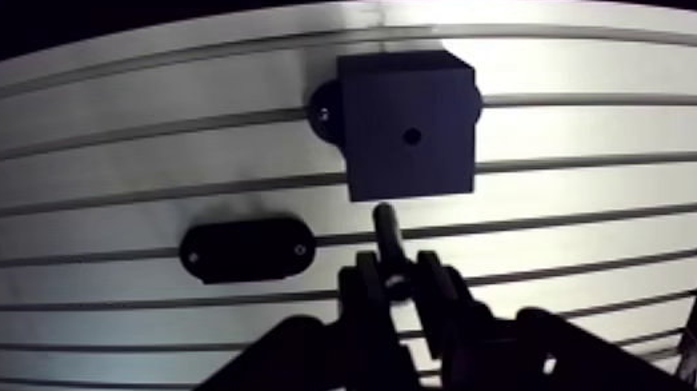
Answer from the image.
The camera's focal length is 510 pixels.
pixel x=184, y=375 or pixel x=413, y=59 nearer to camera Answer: pixel x=413, y=59
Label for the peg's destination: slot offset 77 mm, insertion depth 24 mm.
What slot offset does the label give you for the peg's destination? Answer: 77 mm
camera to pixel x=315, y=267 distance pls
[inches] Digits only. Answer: 15.6
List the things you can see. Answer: A purplish block, a black oval piece, a dark peg, gripper fingers and a slotted metal surface
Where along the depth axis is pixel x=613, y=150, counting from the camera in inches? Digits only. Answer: 14.4
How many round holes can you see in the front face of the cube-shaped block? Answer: One
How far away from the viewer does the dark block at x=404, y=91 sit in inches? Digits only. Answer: 10.7
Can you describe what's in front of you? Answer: A black gripper holds a dark peg just below a purplish block with a hole in it, with a rounded black piece mounted nearby on a slotted metal surface.
